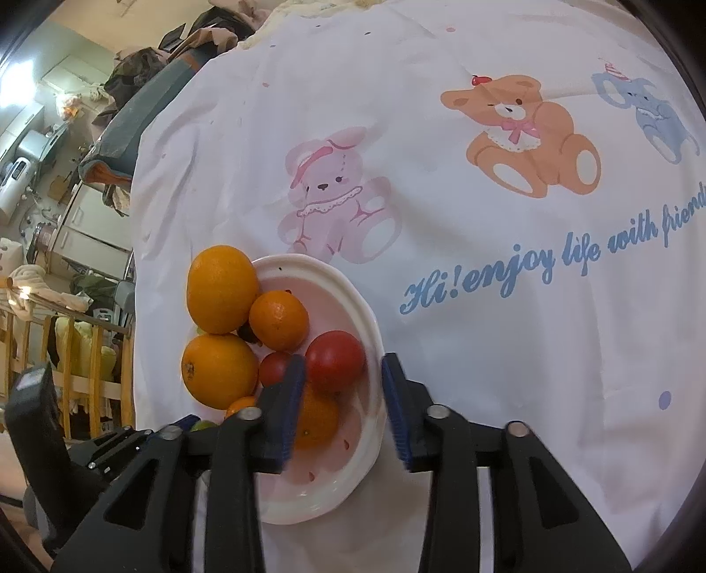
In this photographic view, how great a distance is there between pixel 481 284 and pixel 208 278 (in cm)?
16.7

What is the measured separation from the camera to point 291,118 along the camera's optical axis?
272 millimetres

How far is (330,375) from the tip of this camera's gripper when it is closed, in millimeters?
13

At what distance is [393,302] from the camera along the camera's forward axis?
0.526ft

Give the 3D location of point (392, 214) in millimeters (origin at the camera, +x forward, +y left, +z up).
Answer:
(174, -33, 53)

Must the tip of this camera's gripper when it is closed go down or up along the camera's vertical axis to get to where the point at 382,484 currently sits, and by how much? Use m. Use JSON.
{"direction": "down", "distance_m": 0.075}

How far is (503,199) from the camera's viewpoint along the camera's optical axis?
13.4cm

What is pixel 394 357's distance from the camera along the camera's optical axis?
116 mm

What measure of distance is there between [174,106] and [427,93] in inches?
19.42

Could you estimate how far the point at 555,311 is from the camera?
0.106m

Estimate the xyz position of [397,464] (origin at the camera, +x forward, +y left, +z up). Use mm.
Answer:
(129, -31, -96)

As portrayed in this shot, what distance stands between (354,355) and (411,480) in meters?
0.080

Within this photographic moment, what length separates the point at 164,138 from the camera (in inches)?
13.76

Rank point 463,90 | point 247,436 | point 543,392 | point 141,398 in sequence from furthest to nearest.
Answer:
point 141,398 → point 463,90 → point 543,392 → point 247,436

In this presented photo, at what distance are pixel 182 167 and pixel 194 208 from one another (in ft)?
0.398

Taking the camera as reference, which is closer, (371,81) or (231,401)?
(231,401)

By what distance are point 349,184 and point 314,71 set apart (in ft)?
0.781

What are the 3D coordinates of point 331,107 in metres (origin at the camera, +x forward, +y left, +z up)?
(0.243, 0.012, 0.199)

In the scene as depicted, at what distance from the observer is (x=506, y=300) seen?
0.391ft

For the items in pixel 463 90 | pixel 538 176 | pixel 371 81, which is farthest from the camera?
pixel 371 81

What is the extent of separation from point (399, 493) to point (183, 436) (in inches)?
4.79

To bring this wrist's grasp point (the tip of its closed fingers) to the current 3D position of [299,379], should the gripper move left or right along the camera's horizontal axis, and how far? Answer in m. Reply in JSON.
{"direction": "left", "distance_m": 0.018}

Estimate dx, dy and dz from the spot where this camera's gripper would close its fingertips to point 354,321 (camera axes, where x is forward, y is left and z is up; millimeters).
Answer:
(32, -6, 20)

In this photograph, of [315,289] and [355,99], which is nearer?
[315,289]

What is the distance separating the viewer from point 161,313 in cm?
26.8

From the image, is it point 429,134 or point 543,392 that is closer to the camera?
point 543,392

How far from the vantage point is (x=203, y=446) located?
66 mm
